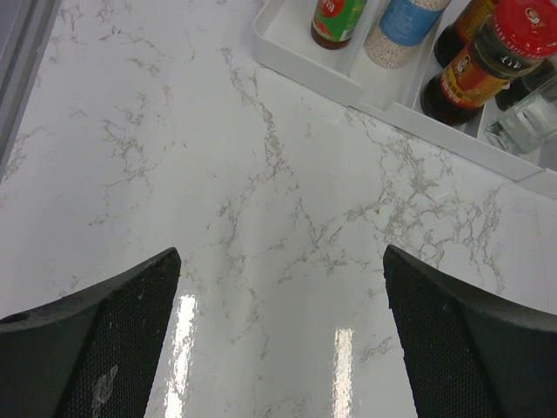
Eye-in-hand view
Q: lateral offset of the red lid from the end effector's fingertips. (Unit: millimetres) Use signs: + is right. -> +207
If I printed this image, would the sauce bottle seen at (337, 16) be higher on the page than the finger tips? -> yes
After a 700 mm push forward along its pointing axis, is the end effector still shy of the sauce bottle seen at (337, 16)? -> no
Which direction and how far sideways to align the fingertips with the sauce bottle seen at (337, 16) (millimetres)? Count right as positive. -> +62
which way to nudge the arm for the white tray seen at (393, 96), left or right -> right
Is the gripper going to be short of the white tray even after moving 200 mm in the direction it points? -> yes
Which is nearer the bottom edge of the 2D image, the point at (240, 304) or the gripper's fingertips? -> the point at (240, 304)
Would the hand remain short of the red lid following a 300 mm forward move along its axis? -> no
